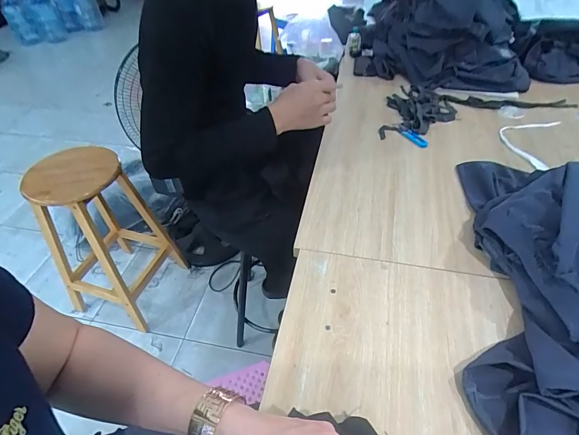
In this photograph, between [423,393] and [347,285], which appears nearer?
[423,393]

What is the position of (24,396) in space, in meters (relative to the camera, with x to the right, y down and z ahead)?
(-0.155, 0.104, 0.207)

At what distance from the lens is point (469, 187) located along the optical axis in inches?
28.96

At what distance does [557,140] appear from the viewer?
0.837 m

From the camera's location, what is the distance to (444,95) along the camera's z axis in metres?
0.996

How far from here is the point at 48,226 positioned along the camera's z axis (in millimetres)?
1114

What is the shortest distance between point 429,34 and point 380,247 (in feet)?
2.547

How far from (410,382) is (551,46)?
1.114m

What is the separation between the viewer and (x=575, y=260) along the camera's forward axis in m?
0.493

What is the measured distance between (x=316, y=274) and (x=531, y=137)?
0.668m

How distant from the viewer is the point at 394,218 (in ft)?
2.284

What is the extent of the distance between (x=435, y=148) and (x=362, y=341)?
533 mm

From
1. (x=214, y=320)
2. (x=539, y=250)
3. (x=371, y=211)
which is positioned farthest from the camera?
(x=214, y=320)

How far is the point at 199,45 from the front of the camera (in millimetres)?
947

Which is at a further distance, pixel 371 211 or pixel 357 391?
pixel 371 211

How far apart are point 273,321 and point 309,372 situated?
995mm

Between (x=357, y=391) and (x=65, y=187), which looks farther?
(x=65, y=187)

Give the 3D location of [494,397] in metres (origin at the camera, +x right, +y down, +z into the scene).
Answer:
(0.264, 0.232, 0.458)

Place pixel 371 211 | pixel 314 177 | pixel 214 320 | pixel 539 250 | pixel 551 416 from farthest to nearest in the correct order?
pixel 214 320 > pixel 314 177 > pixel 371 211 > pixel 539 250 > pixel 551 416

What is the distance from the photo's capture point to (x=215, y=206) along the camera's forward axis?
0.841m

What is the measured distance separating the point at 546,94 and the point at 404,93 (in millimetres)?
401

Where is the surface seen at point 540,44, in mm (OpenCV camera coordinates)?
(746, -514, 1058)

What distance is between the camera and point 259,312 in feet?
4.853
